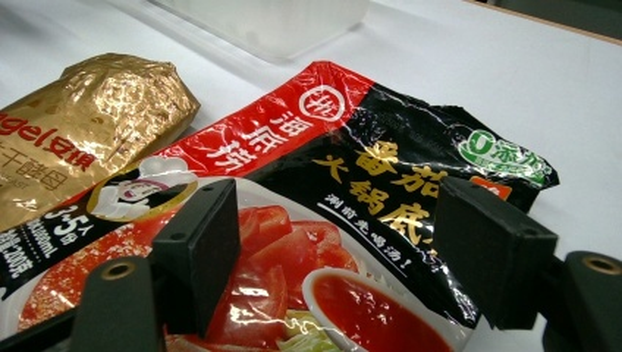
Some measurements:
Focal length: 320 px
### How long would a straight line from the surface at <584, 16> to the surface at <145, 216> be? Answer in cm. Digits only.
178.2

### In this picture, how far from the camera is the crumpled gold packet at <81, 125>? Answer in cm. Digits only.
15.5

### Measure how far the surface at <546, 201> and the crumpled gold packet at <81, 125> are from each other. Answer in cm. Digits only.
24.7

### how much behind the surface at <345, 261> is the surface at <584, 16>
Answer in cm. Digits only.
117.9

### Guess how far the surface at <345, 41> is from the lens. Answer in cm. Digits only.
28.9

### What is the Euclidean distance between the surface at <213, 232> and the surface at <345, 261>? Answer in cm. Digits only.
5.1

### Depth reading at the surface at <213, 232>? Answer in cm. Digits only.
7.0

